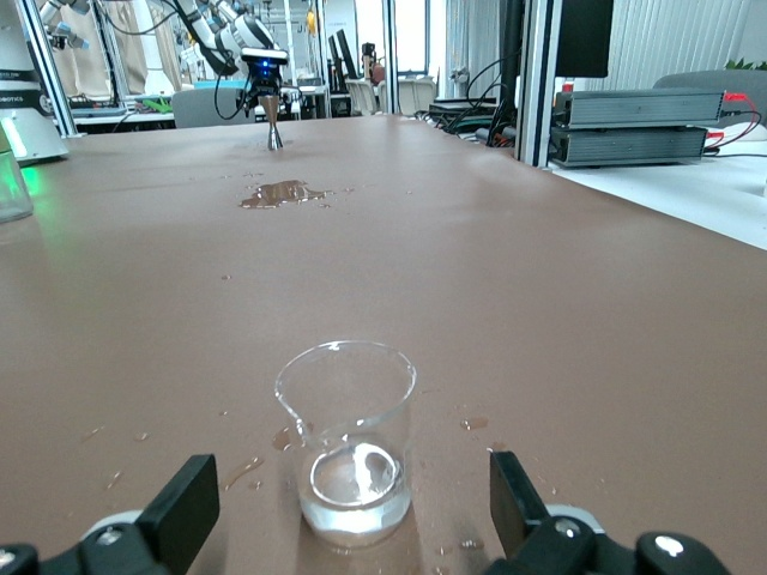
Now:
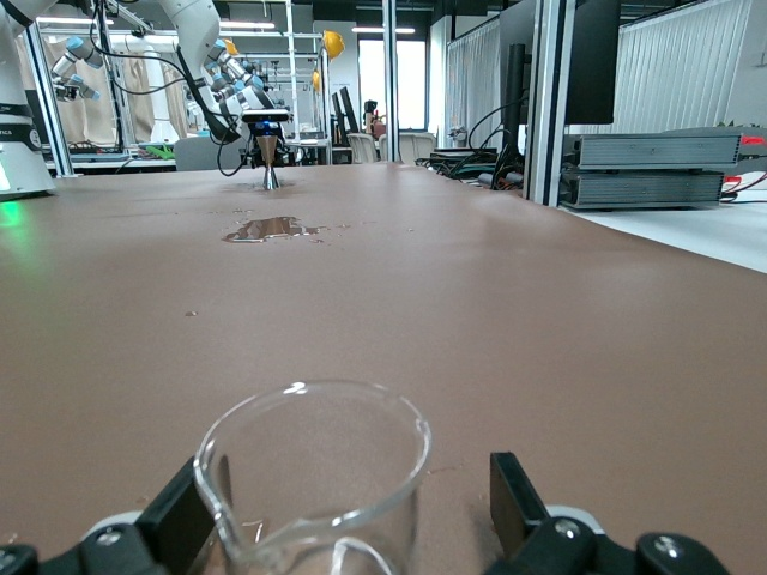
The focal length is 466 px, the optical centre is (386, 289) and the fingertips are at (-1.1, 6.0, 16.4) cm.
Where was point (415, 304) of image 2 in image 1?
[415, 267]
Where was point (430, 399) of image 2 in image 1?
[431, 356]
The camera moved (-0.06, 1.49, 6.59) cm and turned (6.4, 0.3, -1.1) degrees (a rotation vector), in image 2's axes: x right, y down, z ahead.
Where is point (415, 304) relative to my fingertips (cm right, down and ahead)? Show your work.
Same point in image 1: (415, 267)
Lens distortion: small, but the parallax is too slight for a reliable depth
Depth by eye ~ 34.3 cm
Right of the camera = (x - centre x) * depth / focal length = (415 - 386) * 34.3 / 466 = 2.1 cm
Down from the camera = (y - centre y) * depth / focal length = (304 - 289) * 34.3 / 466 = 1.1 cm
From the fingertips = (right, down, depth) - fingertips = (2.1, 1.1, 34.3) - (-1.1, 6.0, 16.4) = (3.2, -4.9, 17.9) cm
Is that point where the fingertips would close? no
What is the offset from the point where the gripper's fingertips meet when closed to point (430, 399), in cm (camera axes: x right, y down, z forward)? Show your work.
Same point in image 1: (431, 356)
Lens distortion: small, but the parallax is too slight for a reliable depth
Depth by eye ~ 22.3 cm
Right of the camera = (x - centre x) * depth / focal length = (430 - 386) * 22.3 / 466 = 2.1 cm
Down from the camera = (y - centre y) * depth / focal length = (399 - 289) * 22.3 / 466 = 5.3 cm
From the fingertips = (right, down, depth) - fingertips = (2.1, 5.3, 22.3) - (-1.1, 6.0, 16.4) = (3.2, -0.7, 5.9) cm
Is that point where the fingertips would close? no
